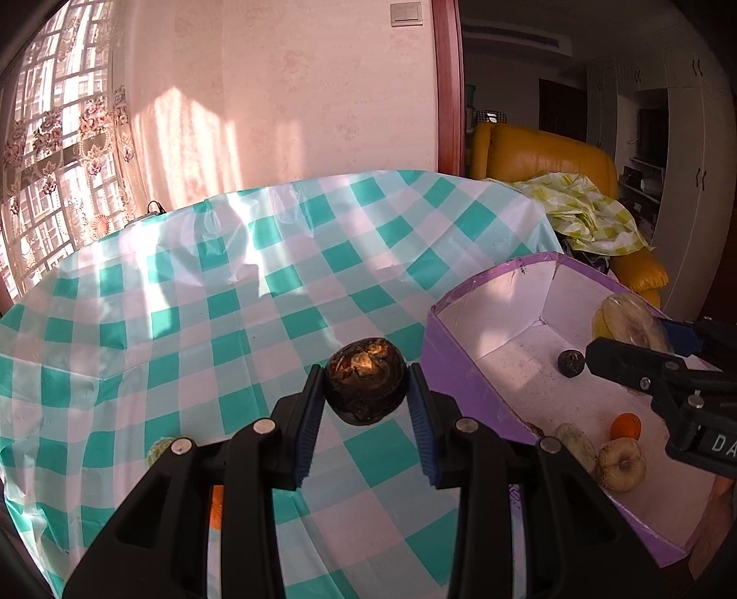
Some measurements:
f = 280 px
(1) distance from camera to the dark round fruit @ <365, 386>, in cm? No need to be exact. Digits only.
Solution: 11
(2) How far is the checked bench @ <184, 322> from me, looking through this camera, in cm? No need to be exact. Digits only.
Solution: 40
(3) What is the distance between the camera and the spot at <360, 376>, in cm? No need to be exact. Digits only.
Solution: 11
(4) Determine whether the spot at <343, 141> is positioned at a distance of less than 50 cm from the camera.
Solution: No
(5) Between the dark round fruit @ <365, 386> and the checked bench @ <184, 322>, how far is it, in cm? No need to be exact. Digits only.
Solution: 42
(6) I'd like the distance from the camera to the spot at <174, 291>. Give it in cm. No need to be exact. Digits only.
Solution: 43
